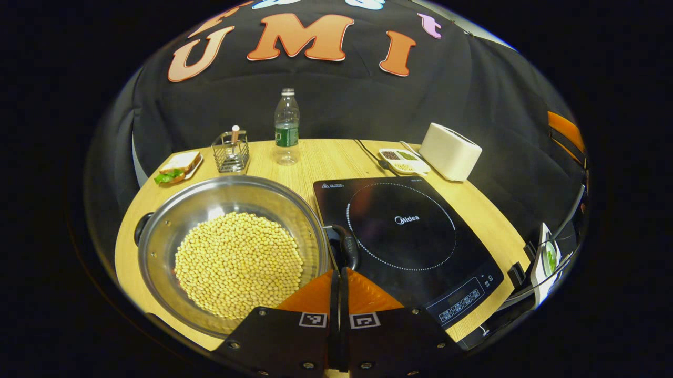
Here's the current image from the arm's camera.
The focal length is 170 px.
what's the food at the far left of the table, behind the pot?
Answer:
a sandwich
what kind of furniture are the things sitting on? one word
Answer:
table
Who's closer to the camera, the spot at pixel (x=220, y=133) or the white toaster located at (x=449, y=152)?
Answer:
the white toaster located at (x=449, y=152)
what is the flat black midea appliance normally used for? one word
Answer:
cooking
I'm trying to tell which is farther from the camera, the wooden table located at (x=326, y=152) or the black induction cooktop located at (x=405, y=231).
Answer:
the wooden table
So is the spot at pixel (x=230, y=153) further from the camera than 25 centimetres, would you say?
Answer:
yes
